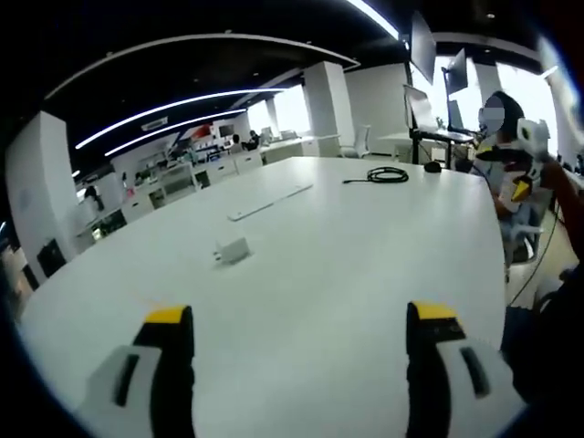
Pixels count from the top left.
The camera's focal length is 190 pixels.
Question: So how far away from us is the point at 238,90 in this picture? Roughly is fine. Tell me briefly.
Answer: I'd say 15 ft.

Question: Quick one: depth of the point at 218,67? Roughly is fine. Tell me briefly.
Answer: Roughly 9 ft.

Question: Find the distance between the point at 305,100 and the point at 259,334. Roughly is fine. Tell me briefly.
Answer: They're about 20 ft apart.

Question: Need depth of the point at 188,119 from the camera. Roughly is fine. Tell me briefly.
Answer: Around 17 ft.

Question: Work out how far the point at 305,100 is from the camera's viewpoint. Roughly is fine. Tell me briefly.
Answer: I'd estimate 17 ft.

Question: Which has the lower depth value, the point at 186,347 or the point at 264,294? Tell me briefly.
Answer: Closer: the point at 186,347

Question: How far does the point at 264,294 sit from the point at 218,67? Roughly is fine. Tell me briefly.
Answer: About 14 ft.

